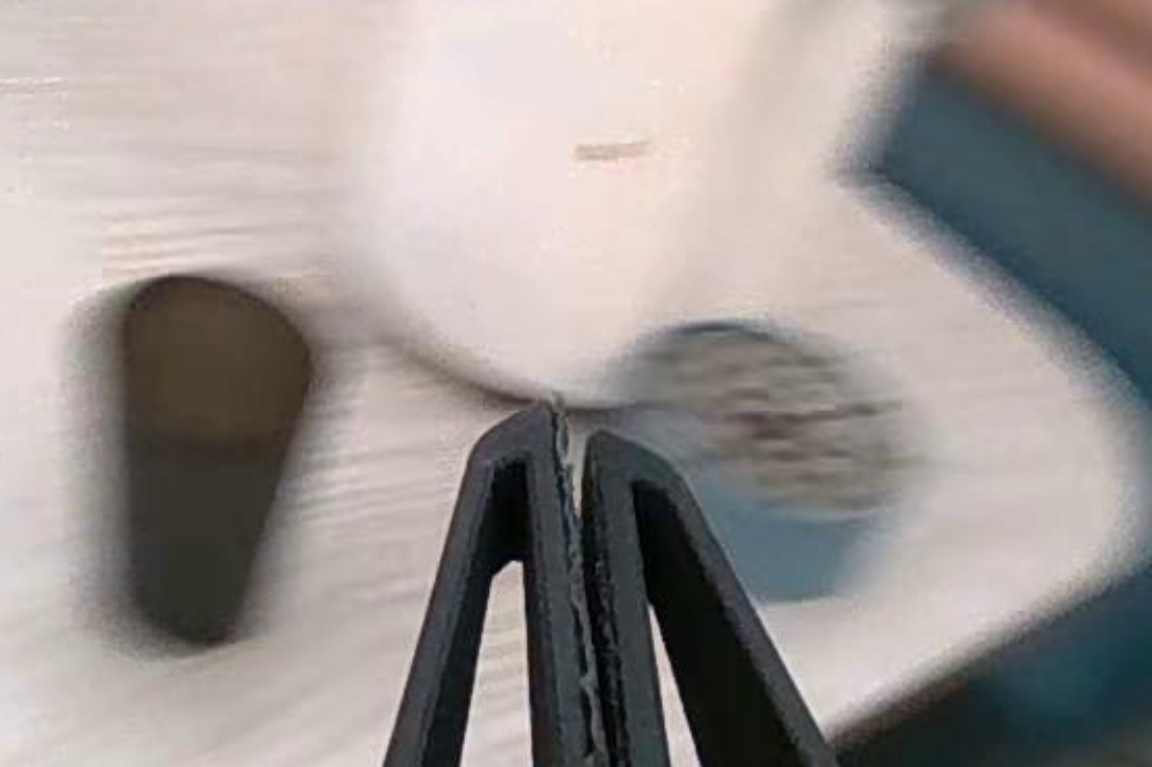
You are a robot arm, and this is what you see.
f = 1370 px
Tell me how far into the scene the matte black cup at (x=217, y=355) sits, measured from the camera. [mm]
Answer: ~457 mm.
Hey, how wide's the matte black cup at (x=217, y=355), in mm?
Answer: ~50 mm.
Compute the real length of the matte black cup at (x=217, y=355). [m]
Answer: ~0.124 m.
